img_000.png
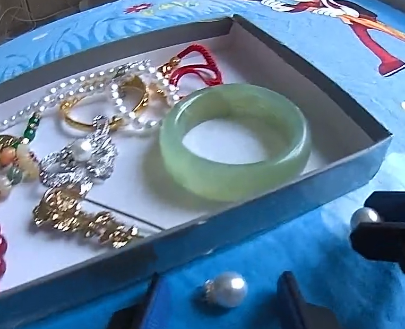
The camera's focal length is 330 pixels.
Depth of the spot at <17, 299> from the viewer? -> The depth is 4.0 inches.
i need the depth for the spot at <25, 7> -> About 33.3 inches.
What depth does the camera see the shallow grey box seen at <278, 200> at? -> Looks like 5.1 inches.
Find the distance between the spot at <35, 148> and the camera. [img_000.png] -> 7.7 inches from the camera.
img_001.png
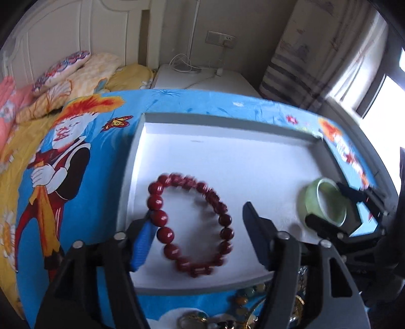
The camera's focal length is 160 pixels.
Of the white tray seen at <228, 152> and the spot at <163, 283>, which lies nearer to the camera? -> Looks like the spot at <163, 283>.
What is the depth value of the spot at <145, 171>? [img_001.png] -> It's roughly 5.9 inches from the lens.
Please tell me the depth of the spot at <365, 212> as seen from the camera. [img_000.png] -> Looks like 4.9 inches.
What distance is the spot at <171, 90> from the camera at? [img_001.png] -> Somewhere near 10.4 inches.
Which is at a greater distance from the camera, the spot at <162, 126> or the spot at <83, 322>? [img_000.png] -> The spot at <162, 126> is farther.
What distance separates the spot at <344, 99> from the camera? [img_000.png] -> 6.6 inches or so.
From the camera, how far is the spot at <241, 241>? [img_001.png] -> It's 5.0 inches away.
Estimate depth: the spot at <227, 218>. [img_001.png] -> Maybe 4.8 inches.
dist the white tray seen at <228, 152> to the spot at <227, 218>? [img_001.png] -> Close to 3.5 inches.
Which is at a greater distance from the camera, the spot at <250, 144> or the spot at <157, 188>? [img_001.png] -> Looks like the spot at <250, 144>.
